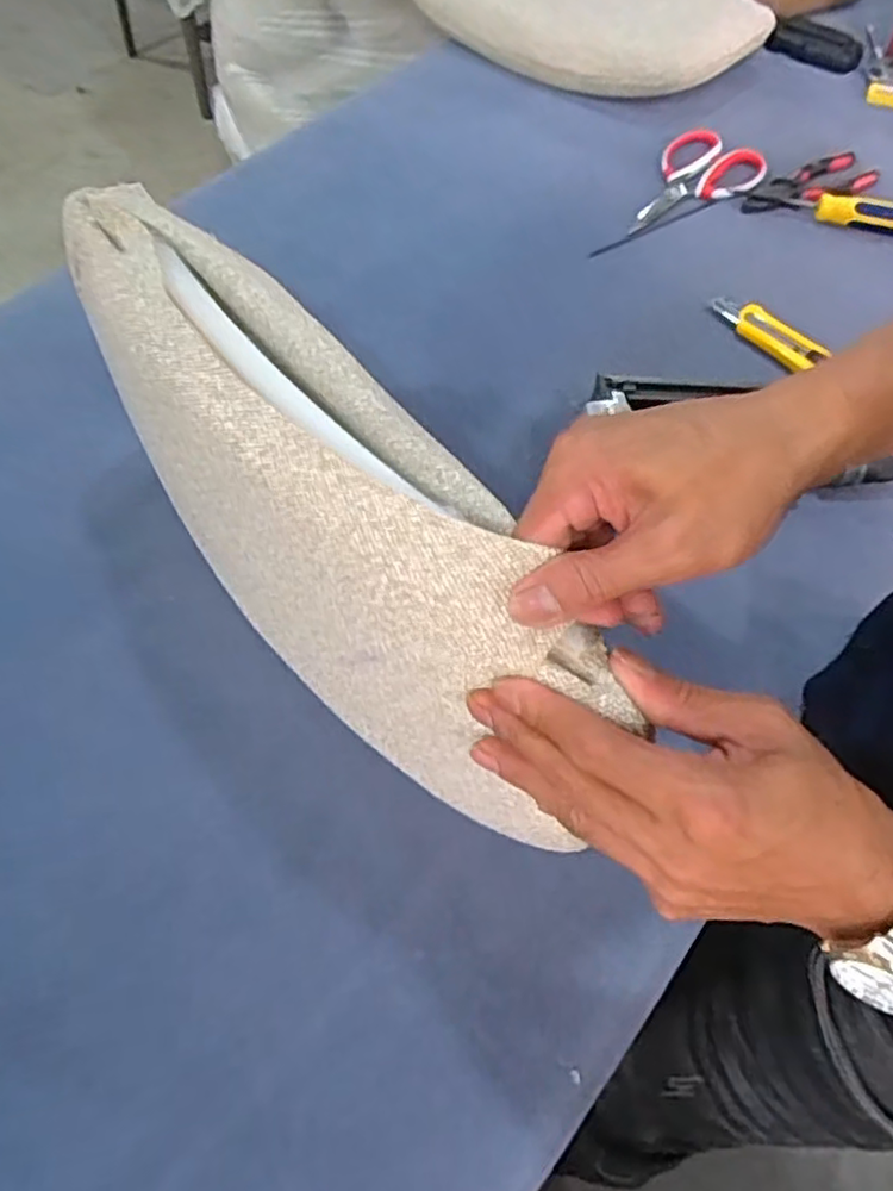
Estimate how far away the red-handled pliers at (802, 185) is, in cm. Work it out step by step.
Edges: (741, 209), (877, 170)
Physical size across the line of sight ≈ 14.5 cm
Size in pixels = sqrt((877 - 741)^2 + (209 - 170)^2) = 141 px
Focal length ≈ 770 px
Distance from the camera = focal length * physical size / size in pixels = 770 * 14.5 / 141 = 79.2 cm
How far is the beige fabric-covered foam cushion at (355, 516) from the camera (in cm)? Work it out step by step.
Edges: (88, 187), (642, 732)
Physical size across the line of sight ≈ 42.3 cm
Size in pixels = sqrt((642 - 88)^2 + (732 - 187)^2) = 777 px
Distance from the camera = focal length * physical size / size in pixels = 770 * 42.3 / 777 = 41.9 cm
